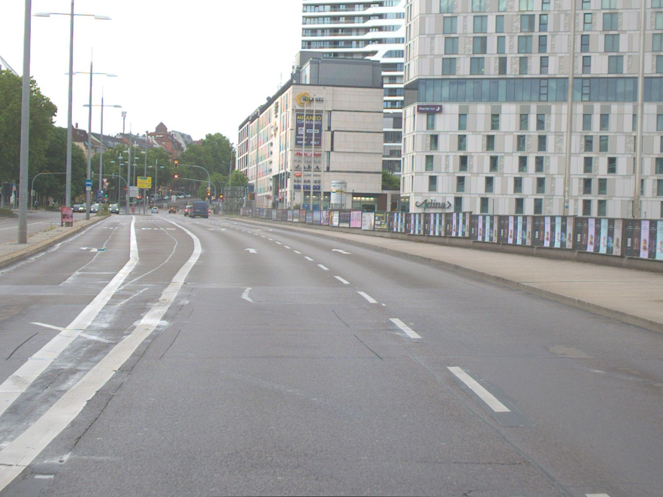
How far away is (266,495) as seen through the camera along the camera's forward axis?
7541mm

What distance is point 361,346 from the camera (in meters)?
15.4

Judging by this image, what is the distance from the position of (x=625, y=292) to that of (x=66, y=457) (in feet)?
54.7

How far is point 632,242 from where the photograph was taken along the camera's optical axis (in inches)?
1321

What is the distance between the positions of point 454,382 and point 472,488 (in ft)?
14.9

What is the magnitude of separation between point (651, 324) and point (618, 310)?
1.86 m

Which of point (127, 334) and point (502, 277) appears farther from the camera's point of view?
point (502, 277)

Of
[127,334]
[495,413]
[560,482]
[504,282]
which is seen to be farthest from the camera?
[504,282]

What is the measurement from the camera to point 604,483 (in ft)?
25.8

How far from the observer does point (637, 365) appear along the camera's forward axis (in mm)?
13758

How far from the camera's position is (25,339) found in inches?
613

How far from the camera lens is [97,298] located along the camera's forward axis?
22.2 meters

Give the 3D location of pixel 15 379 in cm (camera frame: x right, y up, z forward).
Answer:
(-270, -111, 1210)

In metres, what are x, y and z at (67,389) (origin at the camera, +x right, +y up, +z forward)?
(-2.16, -1.15, 11.59)

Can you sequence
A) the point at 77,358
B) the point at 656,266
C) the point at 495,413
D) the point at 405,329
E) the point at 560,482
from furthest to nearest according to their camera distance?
the point at 656,266
the point at 405,329
the point at 77,358
the point at 495,413
the point at 560,482

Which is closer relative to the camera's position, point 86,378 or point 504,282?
point 86,378

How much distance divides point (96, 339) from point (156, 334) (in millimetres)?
680

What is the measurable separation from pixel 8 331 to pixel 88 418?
670cm

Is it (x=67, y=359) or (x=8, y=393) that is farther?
(x=67, y=359)

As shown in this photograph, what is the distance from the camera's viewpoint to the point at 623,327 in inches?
722

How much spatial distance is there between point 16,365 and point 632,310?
968 cm

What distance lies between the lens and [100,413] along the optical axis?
10.4 m

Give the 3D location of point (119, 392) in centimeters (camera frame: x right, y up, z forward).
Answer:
(-170, -115, 1140)
